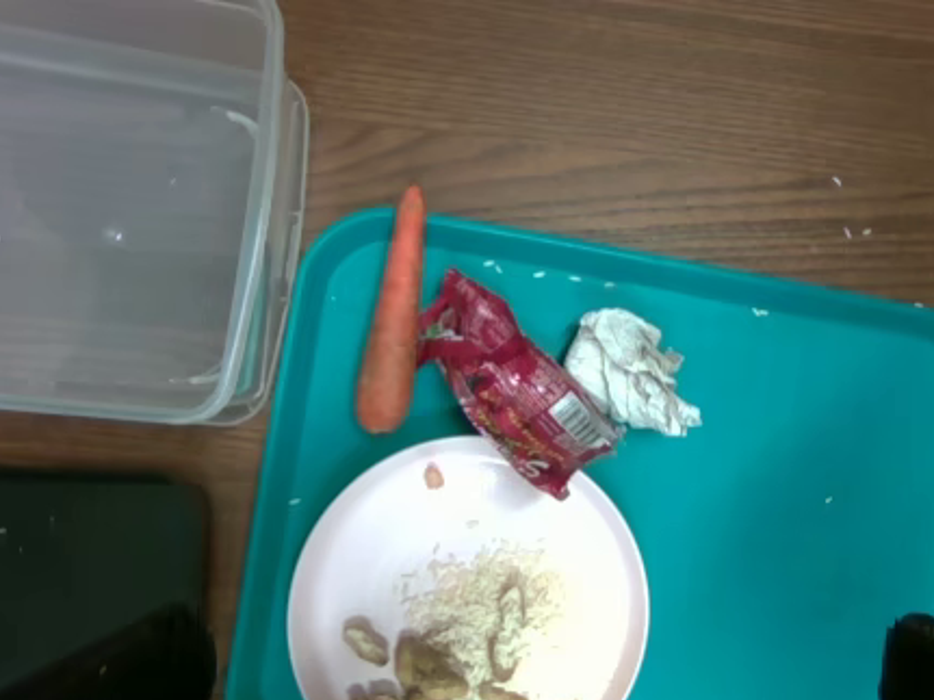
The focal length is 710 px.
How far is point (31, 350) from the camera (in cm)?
35.5
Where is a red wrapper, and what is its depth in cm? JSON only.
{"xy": [527, 404], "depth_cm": 37.5}
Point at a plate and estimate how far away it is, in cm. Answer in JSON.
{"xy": [397, 523], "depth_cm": 37.5}
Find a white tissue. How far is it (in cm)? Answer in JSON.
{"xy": [618, 365], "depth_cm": 36.3}
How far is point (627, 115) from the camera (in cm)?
41.4
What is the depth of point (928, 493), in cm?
42.6
